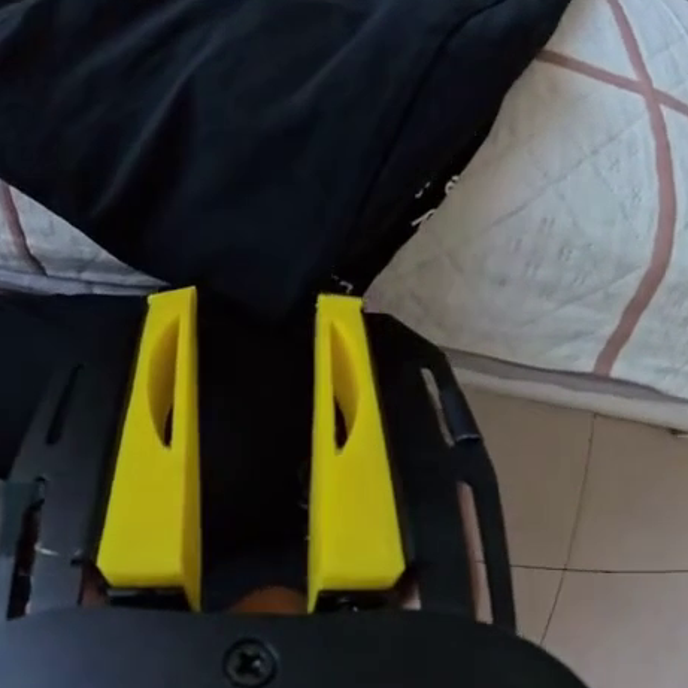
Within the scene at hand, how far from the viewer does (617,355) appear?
24.0cm

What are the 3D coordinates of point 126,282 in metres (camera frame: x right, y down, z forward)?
(-0.144, -0.042, 0.251)

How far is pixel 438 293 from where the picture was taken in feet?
0.752

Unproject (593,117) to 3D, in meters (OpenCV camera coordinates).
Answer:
(0.146, -0.124, 0.197)

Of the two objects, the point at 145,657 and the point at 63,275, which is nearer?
the point at 145,657

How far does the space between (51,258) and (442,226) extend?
24.8 cm

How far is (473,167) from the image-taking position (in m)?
0.192

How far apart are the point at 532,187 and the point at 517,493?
71.3cm

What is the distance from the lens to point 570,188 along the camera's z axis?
0.195m

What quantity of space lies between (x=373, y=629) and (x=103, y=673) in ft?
0.117

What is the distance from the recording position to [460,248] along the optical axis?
21.0cm

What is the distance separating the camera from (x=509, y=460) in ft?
2.526

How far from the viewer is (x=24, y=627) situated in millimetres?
37

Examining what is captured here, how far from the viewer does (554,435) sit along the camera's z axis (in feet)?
2.564

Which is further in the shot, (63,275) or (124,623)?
(63,275)

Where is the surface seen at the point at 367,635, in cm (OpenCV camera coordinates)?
(0.5, 3.8, 4.8)

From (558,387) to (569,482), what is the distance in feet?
2.058

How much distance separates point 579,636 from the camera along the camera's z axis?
0.708 metres

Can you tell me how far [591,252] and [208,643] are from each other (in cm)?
23.6

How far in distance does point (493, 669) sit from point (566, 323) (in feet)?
0.726

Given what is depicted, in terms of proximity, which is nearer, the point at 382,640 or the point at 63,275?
the point at 382,640
